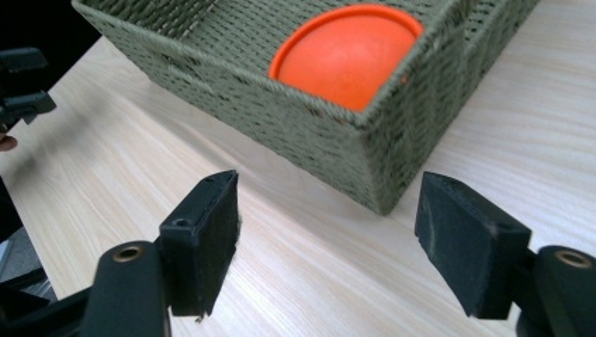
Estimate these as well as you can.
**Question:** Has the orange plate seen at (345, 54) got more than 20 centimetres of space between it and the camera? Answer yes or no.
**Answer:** yes

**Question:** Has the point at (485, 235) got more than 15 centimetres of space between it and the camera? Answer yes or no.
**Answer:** no

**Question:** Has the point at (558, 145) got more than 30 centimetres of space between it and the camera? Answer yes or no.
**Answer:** no

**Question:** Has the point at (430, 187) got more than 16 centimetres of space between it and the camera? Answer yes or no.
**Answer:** no

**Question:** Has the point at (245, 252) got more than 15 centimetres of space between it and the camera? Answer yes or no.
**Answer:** yes

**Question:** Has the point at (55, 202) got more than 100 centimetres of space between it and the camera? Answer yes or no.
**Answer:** no

